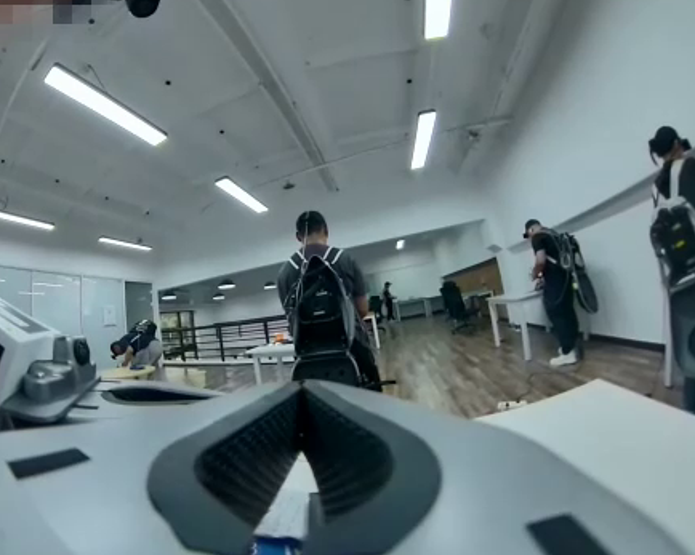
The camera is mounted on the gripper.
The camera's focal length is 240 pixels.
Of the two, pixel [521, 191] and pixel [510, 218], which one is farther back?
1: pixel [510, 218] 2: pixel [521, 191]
1: pixel [510, 218]
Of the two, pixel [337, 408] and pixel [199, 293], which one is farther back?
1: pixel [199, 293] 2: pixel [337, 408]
1: pixel [199, 293]
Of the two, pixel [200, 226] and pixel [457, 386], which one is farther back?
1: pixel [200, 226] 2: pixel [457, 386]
1: pixel [200, 226]
